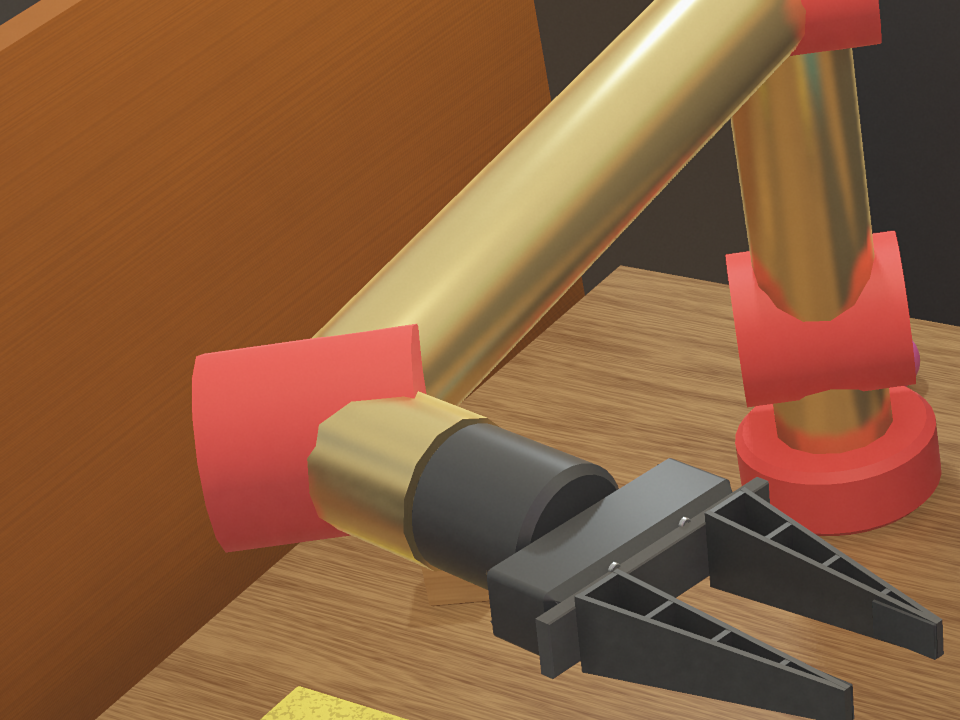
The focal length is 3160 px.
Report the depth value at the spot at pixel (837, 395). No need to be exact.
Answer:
Approx. 5 ft
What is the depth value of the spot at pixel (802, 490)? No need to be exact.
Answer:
Approx. 5 ft
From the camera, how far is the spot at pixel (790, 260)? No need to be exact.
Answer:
Approx. 5 ft
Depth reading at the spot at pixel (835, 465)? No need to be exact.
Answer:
Approx. 5 ft
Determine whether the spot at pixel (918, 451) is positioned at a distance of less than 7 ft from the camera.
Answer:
Yes
